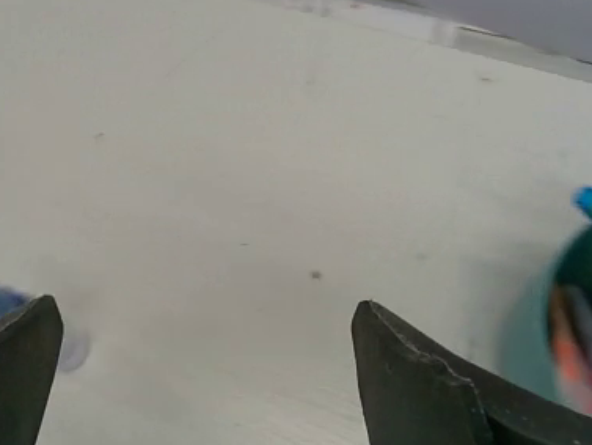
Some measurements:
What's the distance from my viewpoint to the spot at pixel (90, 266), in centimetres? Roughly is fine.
Close to 44 centimetres.

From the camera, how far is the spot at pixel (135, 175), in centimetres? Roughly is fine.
47 centimetres, roughly.

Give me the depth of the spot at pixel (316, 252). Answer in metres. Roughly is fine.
0.44 metres from the camera.

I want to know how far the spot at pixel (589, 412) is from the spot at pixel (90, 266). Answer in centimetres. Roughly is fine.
That's roughly 33 centimetres.

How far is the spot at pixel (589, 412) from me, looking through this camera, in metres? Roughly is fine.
About 0.30 metres.

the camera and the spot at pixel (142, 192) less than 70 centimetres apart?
yes

